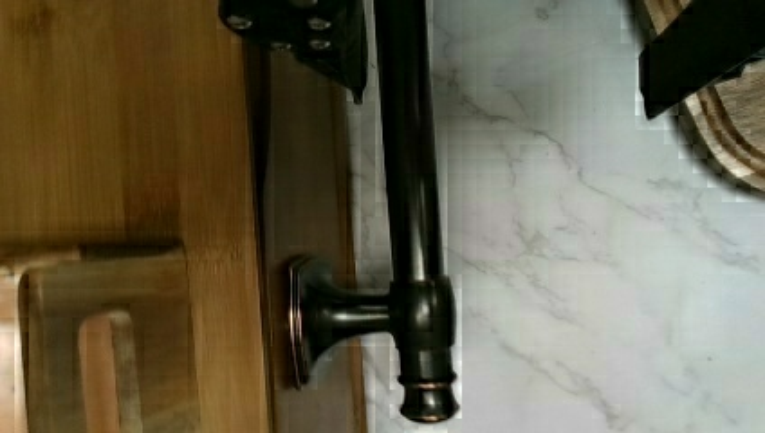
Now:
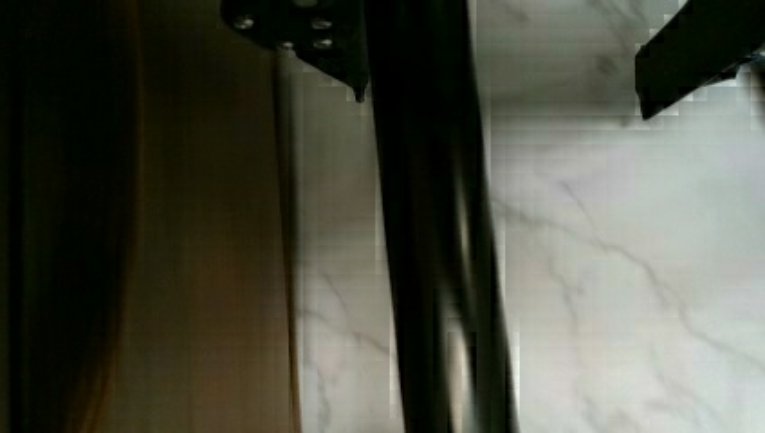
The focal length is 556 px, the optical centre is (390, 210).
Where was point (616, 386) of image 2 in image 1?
[537, 217]
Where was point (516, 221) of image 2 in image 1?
[481, 117]
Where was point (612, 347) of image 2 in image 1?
[536, 193]
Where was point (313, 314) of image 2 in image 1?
[356, 177]
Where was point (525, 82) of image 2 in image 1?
[490, 27]
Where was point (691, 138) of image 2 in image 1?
[593, 63]
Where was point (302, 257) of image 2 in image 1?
[349, 142]
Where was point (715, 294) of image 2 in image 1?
[600, 161]
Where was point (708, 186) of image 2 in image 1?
[601, 94]
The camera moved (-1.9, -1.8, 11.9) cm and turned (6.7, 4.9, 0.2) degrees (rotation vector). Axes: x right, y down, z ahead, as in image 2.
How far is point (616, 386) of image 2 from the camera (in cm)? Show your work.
Same point in image 1: (537, 217)
Lens distortion: small
With the camera's turn undone = (537, 217) rotated by (-6.7, -4.9, -0.2) degrees = (488, 281)
Parallax in x = 488 - 616 = -128 px
Pixels from centre = 488 - 390 = 98 px
Depth = (focal length * move right - pixels from centre * move ahead) / parallax = (556 * (-1.9) - 98 * 11.9) / (-128) = (-1056.4 - 1166.2) / (-128) = -2222.6 / (-128) = 17.4 cm
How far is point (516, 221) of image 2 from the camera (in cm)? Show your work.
Same point in image 1: (481, 117)
Lens distortion: small
With the camera's turn undone = (481, 117) rotated by (-6.7, -4.9, -0.2) degrees = (432, 183)
Parallax in x = 432 - 516 = -84 px
Pixels from centre = 432 - 390 = 42 px
Depth = (focal length * move right - pixels from centre * move ahead) / parallax = (556 * (-1.9) - 42 * 11.9) / (-84) = (-1056.4 - 499.8) / (-84) = -1556.2 / (-84) = 18.5 cm
